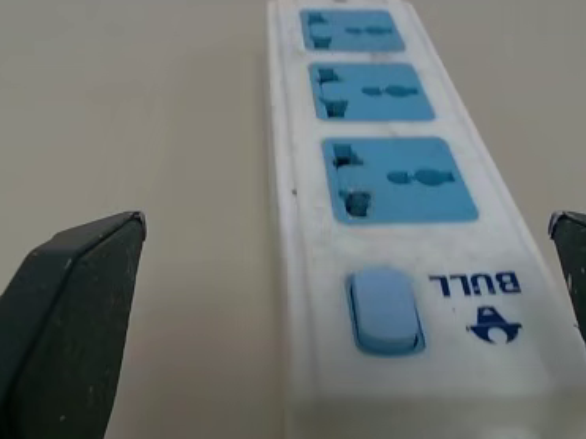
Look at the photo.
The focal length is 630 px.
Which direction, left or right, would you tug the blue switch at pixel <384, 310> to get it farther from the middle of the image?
right

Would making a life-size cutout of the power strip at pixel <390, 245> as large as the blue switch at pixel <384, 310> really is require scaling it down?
yes

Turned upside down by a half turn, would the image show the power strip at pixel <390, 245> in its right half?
no

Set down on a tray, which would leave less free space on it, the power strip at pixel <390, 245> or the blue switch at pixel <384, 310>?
the power strip

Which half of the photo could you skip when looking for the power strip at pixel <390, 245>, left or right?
left

